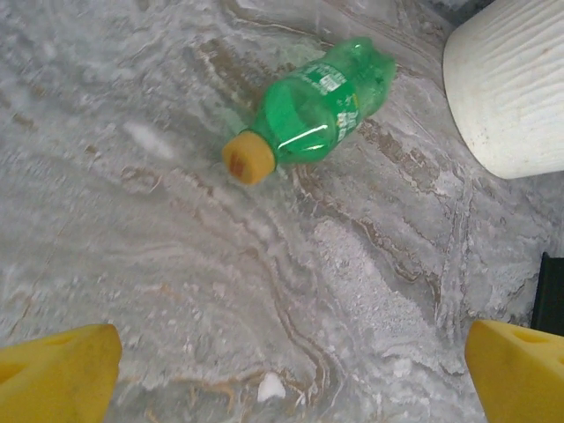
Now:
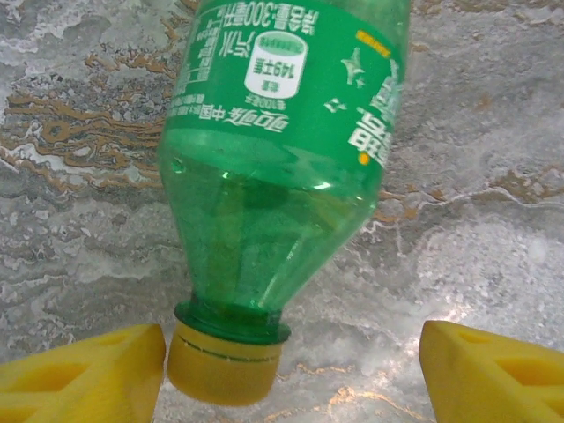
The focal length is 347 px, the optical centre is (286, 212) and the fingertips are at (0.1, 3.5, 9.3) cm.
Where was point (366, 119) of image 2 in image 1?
[344, 115]
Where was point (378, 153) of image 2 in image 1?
[340, 129]
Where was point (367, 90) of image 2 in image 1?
[348, 108]
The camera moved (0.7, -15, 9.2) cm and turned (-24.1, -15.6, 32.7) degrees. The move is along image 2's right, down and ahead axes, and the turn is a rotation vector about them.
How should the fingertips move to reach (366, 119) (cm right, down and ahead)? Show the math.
In image 1: (344, 115)
Lens distortion: small
Without the rotation = (344, 115) rotated by (24.1, 15.6, -32.7) degrees = (337, -140)
Disparity in y = -140 - 119 = -259 px
Pixels from centre = -140 - 212 = -352 px
Depth = (focal length · move down - pixels from centre · move ahead) / disparity = (347 · (-15) - (-352) · 9.2) / (-259) = (-5205 - (-3238.4)) / (-259) = -1966.6 / (-259) = 7.6 cm
Right of the camera = (x - centre x) · depth / focal length = (366 - 286) · 7.6 / 347 = 1.8 cm
Down from the camera = (y - centre y) · depth / focal length = (119 - 212) · 7.6 / 347 = -2.0 cm
From the fingertips = (right, down, depth) - fingertips = (1.8, -2.0, 7.6) - (0.1, 3.5, 9.3) = (1.7, -5.5, -1.7) cm
Between the fingers? no
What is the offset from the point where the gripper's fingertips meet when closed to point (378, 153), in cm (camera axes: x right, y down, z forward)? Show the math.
In image 1: (340, 129)
Lens distortion: small
Without the rotation = (340, 129) rotated by (24.1, 15.6, -32.7) degrees = (342, -116)
Disparity in y = -116 - 153 = -269 px
Pixels from centre = -116 - 212 = -328 px
Depth = (focal length · move down - pixels from centre · move ahead) / disparity = (347 · (-15) - (-328) · 9.2) / (-269) = (-5205 - (-3017.6)) / (-269) = -2187.4 / (-269) = 8.1 cm
Right of the camera = (x - centre x) · depth / focal length = (378 - 286) · 8.1 / 347 = 2.1 cm
Down from the camera = (y - centre y) · depth / focal length = (153 - 212) · 8.1 / 347 = -1.4 cm
From the fingertips = (right, down, depth) - fingertips = (2.1, -1.4, 8.1) - (0.1, 3.5, 9.3) = (2.0, -4.9, -1.2) cm
Between the fingers? no
